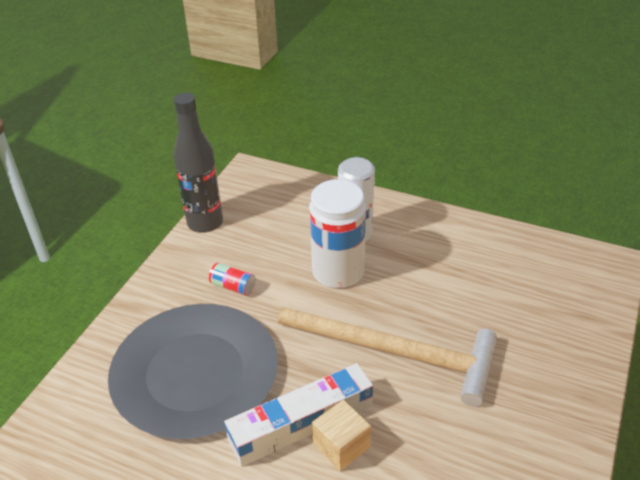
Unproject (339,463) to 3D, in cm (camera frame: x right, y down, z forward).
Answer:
(2.3, 25.9, 86.7)

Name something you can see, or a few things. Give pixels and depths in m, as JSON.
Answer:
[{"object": "battery", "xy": [231, 279], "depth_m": 1.079}, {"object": "jar", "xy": [338, 233], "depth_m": 1.021}]

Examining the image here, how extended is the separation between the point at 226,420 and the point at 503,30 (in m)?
2.622

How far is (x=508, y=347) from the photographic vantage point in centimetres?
101.1

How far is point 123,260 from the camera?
7.003 ft

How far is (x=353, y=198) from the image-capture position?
3.346ft

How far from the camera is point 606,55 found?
2.932 m

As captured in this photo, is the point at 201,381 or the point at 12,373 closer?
the point at 201,381

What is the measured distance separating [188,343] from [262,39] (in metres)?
2.048

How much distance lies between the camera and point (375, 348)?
100.3 cm

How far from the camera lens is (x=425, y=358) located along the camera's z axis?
98.0 cm

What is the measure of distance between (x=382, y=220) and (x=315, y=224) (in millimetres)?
210

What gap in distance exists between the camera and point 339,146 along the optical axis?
8.275 feet

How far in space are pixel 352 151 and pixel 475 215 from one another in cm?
131.8

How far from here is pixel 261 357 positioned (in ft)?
3.259

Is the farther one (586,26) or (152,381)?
(586,26)

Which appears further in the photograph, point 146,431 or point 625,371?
point 625,371

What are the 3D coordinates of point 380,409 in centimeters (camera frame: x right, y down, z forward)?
(7.6, 21.4, 94.2)
